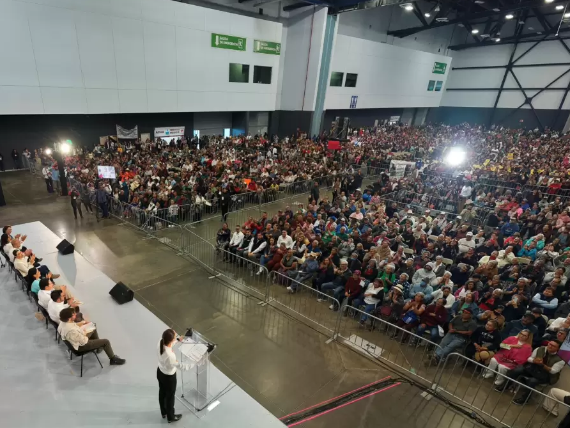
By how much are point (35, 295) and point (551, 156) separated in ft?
91.5

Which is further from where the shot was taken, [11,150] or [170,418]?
[11,150]

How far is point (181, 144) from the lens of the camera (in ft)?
77.4

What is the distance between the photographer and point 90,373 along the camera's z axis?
5123 mm

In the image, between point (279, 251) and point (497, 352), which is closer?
point (497, 352)

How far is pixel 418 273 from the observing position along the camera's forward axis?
23.9ft

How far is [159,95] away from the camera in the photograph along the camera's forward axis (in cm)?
2096

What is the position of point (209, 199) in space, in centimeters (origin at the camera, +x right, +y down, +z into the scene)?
(-324, -60, 1334)

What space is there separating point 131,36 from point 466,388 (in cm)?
2267

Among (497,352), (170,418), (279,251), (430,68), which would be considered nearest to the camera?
(170,418)

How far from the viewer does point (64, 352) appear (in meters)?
5.48

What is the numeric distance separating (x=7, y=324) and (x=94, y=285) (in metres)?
1.81

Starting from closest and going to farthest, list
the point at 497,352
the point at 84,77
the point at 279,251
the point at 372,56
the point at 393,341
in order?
the point at 497,352, the point at 393,341, the point at 279,251, the point at 84,77, the point at 372,56

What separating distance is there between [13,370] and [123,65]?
18739mm

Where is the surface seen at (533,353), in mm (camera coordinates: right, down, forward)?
(4256, 2389, 5246)

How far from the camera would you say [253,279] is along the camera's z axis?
8.70m

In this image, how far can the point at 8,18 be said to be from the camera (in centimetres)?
1491

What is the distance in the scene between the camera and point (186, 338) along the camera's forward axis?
4.46m

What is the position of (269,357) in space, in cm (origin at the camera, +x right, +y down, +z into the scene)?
(-30, 278, 599)

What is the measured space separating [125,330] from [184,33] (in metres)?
20.6

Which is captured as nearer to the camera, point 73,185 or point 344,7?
point 73,185

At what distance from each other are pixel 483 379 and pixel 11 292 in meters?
9.88

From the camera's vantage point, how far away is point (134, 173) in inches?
603
